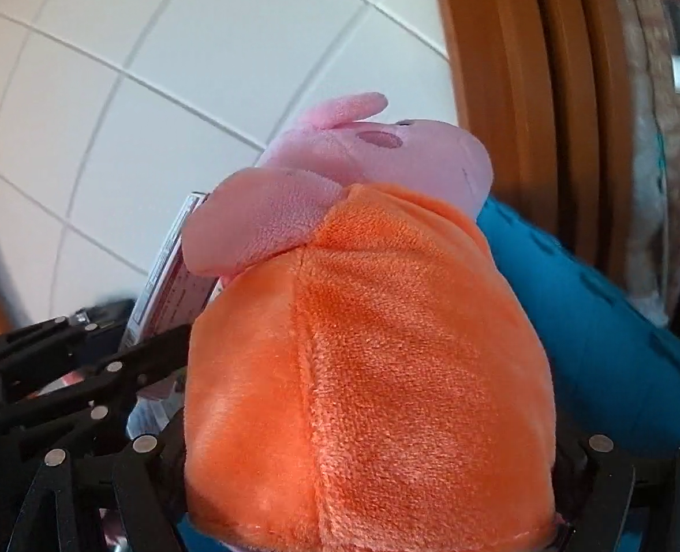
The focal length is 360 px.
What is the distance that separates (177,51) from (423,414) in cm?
85.0

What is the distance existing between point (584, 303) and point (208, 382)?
342 millimetres

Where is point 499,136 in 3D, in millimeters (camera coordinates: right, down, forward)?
(332, -296, 660)

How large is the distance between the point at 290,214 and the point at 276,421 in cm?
5.3

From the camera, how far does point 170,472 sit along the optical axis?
0.07 meters

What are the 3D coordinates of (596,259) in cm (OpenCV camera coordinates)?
(70.1, -4.4, 79.8)

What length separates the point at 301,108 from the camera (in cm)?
70.8

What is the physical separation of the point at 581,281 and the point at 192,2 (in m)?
0.88

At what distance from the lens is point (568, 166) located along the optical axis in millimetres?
667

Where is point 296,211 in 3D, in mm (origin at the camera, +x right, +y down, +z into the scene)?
(-12, -17, 94)

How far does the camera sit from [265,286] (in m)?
0.09

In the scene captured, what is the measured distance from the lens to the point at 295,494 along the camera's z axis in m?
0.06

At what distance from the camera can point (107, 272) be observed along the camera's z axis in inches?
31.85

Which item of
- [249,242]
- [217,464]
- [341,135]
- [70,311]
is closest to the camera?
[217,464]

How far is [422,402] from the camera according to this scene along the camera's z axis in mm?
68

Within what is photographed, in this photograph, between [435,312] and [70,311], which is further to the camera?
[70,311]

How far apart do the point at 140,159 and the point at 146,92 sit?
0.521 feet

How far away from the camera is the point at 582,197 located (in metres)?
0.69

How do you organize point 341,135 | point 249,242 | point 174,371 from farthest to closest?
point 174,371 > point 341,135 > point 249,242

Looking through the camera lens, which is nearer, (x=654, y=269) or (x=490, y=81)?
(x=490, y=81)

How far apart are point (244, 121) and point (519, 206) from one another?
643mm

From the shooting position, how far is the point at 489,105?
630mm

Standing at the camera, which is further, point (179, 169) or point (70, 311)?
point (70, 311)
